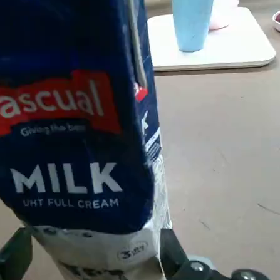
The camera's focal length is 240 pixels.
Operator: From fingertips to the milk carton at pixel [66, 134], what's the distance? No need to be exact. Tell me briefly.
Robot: Roughly 0.10 m.
